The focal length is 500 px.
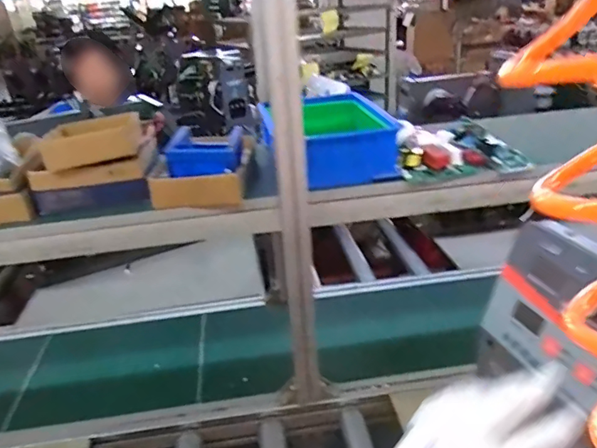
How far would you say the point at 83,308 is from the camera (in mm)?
1495

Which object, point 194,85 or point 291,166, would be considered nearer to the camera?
point 291,166

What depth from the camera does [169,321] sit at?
3.964ft

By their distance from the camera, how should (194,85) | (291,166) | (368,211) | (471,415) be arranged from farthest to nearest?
1. (194,85)
2. (368,211)
3. (291,166)
4. (471,415)

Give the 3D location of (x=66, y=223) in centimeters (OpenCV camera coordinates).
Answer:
(-36.1, 0.0, 77.4)

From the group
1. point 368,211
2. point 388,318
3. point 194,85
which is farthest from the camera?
point 194,85

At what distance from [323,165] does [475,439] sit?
1.632 feet

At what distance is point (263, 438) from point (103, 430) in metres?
0.295

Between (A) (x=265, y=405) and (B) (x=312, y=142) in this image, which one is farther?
(A) (x=265, y=405)

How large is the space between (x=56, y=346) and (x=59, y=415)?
23.0 cm

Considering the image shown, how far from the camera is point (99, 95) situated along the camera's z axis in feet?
6.444

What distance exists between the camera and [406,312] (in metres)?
1.224

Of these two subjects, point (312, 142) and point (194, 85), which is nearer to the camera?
point (312, 142)

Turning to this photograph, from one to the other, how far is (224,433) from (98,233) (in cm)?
44.2

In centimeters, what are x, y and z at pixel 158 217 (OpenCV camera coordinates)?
(-21.5, -1.0, 77.0)

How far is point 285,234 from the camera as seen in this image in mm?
796

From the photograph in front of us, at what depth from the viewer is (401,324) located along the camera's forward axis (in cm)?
120.9

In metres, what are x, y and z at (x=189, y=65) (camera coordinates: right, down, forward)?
(-0.579, -0.839, 2.686)

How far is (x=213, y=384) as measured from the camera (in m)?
0.997

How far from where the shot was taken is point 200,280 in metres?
1.651

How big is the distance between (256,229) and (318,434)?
81.4 centimetres

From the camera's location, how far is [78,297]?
1.471 meters

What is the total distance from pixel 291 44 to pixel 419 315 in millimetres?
775
